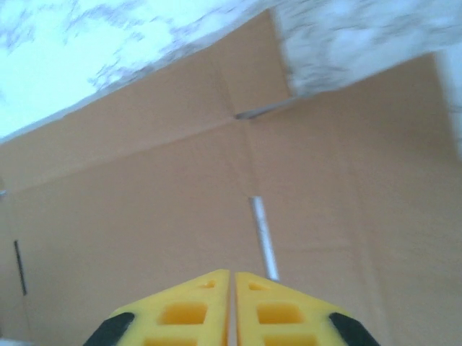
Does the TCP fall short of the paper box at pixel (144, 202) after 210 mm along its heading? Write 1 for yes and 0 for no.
0
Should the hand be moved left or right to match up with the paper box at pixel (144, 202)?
left
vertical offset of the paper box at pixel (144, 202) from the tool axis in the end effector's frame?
down: 41 mm
